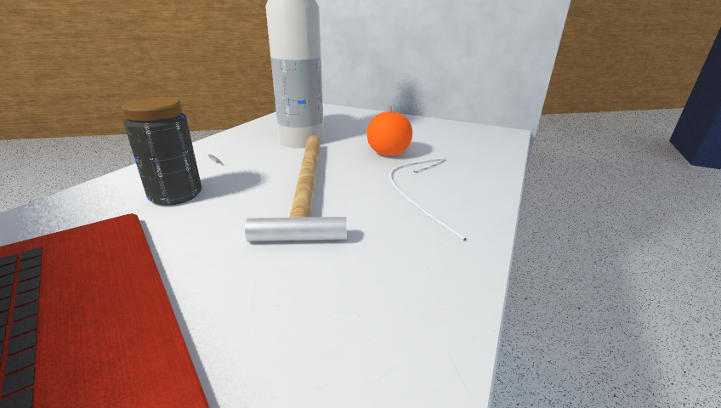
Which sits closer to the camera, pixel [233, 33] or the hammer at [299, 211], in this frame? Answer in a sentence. It looks like the hammer at [299, 211] is nearer.
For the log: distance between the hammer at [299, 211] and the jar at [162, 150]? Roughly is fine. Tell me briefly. Roughly 185 mm.
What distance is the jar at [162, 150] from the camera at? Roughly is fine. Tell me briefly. 430 mm, roughly.
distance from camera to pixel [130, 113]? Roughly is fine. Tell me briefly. Around 409 mm.
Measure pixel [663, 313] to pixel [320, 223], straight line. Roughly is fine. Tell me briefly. Close to 1346 mm.
